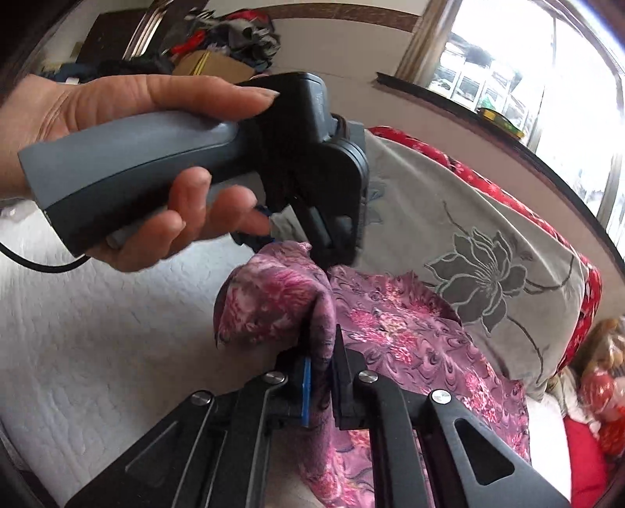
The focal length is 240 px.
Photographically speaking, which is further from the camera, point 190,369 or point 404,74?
point 404,74

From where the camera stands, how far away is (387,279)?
0.984ft

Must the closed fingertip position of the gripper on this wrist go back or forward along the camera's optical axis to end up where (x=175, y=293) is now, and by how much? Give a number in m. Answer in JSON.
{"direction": "forward", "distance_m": 0.077}

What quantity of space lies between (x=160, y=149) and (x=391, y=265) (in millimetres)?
306

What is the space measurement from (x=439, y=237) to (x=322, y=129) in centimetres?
29.2

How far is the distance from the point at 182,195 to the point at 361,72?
85.5 centimetres

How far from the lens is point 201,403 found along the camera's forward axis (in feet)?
0.20

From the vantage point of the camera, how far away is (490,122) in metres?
0.47

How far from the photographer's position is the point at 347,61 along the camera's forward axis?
1.988 feet

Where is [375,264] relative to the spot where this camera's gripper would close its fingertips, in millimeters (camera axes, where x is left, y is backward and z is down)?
(-79, -193, -39)

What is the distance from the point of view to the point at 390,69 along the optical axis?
22.12 inches

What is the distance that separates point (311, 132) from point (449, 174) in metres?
0.34

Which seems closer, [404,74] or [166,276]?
[166,276]

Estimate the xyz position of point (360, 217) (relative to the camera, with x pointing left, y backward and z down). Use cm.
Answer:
(-2.2, -11.9, -2.5)

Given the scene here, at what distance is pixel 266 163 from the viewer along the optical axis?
0.10 metres

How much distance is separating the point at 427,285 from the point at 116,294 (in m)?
0.36

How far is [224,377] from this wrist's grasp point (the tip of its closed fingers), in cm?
9.3

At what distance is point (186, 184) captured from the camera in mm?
61

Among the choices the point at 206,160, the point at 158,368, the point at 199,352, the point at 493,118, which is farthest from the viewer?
the point at 493,118

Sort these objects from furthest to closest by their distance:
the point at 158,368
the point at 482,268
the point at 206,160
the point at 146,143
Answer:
the point at 482,268 > the point at 158,368 > the point at 206,160 > the point at 146,143

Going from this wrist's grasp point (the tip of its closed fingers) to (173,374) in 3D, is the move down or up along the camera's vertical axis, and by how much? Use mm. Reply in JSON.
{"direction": "down", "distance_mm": 43}

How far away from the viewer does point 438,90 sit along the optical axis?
23.85 inches

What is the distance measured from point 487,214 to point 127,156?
40.7cm

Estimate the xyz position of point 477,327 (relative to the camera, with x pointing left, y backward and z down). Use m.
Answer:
(-0.232, -0.283, 0.088)

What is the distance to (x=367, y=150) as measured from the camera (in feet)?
1.19

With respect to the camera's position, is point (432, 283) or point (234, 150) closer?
point (234, 150)

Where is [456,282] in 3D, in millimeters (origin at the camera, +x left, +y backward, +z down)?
(-197, -299, 22)
